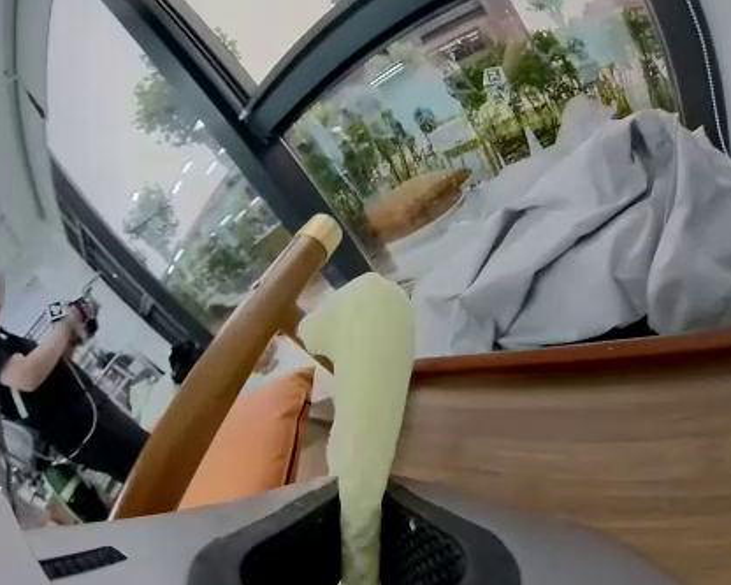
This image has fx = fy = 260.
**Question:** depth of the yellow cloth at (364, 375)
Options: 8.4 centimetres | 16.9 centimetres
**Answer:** 8.4 centimetres

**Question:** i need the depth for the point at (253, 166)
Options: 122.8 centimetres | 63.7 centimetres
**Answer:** 63.7 centimetres

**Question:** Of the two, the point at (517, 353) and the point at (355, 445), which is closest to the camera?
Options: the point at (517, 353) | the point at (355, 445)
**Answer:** the point at (355, 445)

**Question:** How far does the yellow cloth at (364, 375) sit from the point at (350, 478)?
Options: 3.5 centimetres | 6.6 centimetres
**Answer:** 3.5 centimetres

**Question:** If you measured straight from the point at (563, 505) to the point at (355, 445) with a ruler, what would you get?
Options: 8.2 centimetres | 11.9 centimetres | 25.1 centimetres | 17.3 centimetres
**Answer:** 11.9 centimetres

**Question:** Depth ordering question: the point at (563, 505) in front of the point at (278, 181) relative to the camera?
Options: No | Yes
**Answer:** Yes

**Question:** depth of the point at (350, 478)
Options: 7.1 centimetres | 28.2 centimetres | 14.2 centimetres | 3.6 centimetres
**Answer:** 7.1 centimetres

